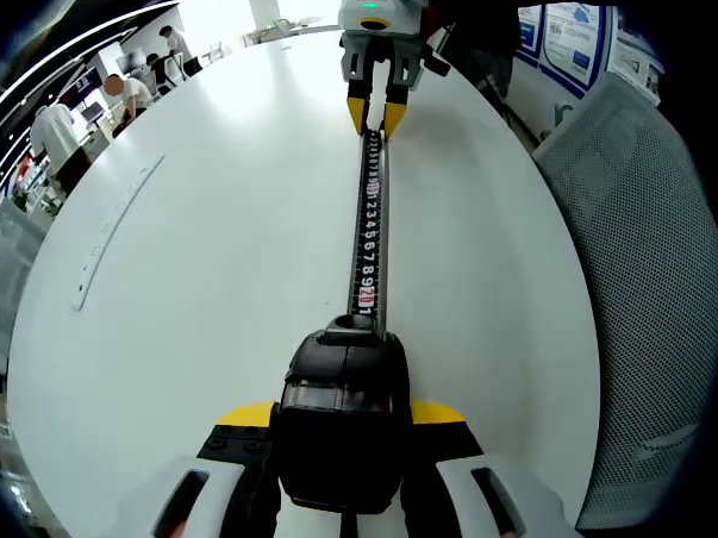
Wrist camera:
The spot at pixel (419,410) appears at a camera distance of 8.9 centimetres.
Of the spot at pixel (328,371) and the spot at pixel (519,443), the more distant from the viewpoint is the spot at pixel (519,443).
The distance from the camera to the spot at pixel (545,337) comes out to 14.8 centimetres.
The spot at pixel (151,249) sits 21.2 centimetres from the camera.
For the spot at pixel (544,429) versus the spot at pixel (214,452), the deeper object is the spot at pixel (544,429).
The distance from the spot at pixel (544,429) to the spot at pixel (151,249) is 39.9 centimetres.
